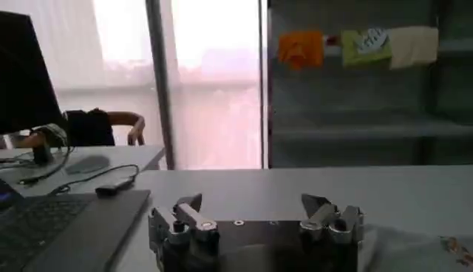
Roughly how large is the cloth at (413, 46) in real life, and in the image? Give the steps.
Actual span ≈ 18.6 cm
Opposite edges: (391, 48), (437, 45)
Span in the image = √((437 - 391)² + (48 - 45)²) = 46 px
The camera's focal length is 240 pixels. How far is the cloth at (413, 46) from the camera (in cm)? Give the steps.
Distance = focal length × actual span / span in the image = 240 × 18.6 / 46 = 97.0 cm
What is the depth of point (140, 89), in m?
1.741
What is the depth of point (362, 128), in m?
1.114
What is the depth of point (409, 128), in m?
1.088
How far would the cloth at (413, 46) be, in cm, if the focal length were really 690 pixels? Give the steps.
Distance = focal length × actual span / span in the image = 690 × 18.6 / 46 = 279.0 cm
